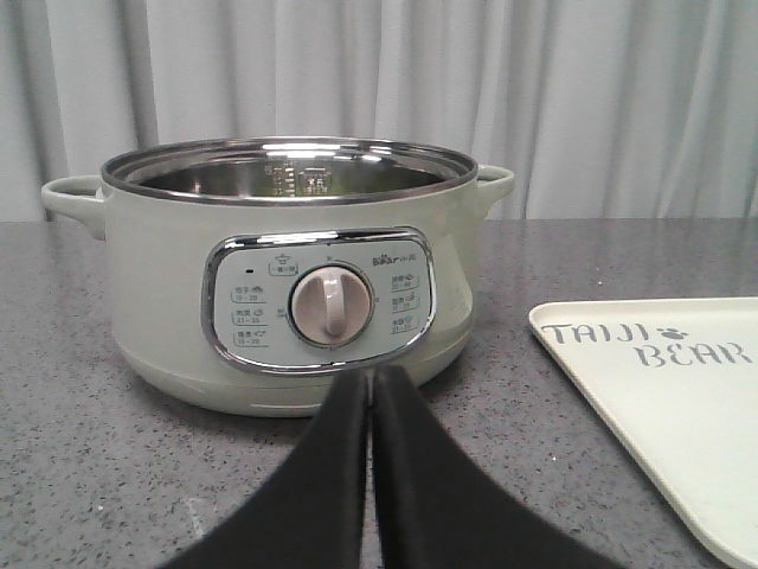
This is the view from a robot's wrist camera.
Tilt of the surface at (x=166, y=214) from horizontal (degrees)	84
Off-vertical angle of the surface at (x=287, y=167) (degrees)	12
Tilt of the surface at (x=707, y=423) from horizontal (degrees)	1
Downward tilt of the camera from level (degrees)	21
